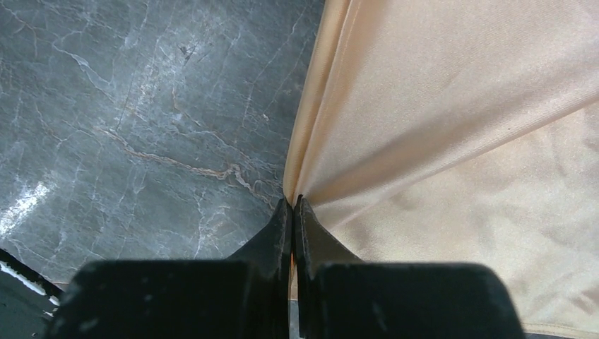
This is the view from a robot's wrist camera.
- the surface at [145, 264] observed depth: 3.4 cm
- the surface at [326, 233] vs the surface at [583, 49] farther: the surface at [583, 49]
- the surface at [18, 222] depth from viewpoint: 14.4 cm
- estimated depth of the surface at [520, 148]: 15.4 cm
- the surface at [516, 86] distance from viewpoint: 14.2 cm
- the surface at [583, 49] distance from the surface at [145, 264]: 19.3 cm
- viewer distance to the surface at [241, 106]: 13.8 cm
